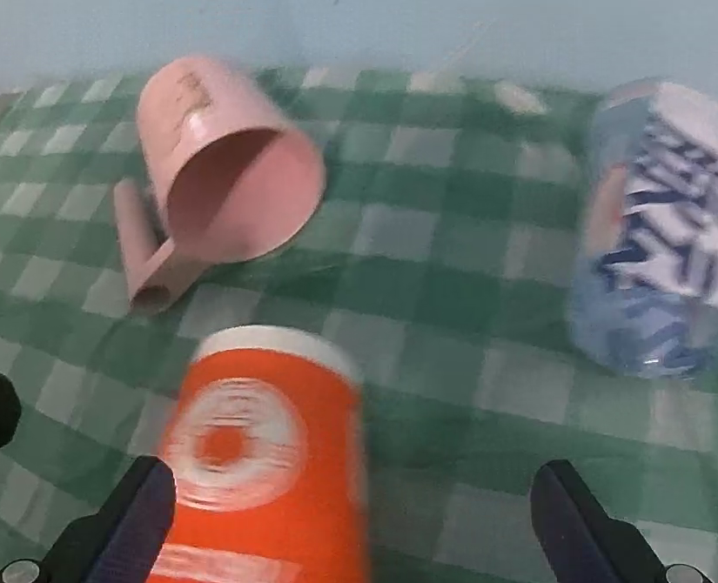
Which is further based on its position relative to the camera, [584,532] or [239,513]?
[239,513]

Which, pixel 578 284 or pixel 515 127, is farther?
pixel 515 127

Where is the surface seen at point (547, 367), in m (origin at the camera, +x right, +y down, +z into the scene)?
(0.074, 0.029, 0.202)

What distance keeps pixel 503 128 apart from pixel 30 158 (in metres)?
0.350

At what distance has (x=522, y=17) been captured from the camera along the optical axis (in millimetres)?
258

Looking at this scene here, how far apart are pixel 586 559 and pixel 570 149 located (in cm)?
22.8

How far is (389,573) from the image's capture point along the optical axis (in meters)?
0.172

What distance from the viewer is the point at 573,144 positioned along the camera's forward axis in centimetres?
25.9

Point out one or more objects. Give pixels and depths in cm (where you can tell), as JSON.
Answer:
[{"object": "desk", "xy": [548, 373], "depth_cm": 20.0}, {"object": "orange cup", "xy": [270, 504]}]

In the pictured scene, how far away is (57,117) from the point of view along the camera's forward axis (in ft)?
1.266

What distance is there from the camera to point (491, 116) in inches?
11.08

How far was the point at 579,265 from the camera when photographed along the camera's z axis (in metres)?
0.178

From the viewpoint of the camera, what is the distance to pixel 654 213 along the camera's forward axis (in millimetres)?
153

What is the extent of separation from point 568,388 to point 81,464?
21.6 centimetres

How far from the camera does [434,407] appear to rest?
7.96 inches

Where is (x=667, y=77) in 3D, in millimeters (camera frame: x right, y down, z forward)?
(172, -123, 249)

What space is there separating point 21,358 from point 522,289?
26.3 cm
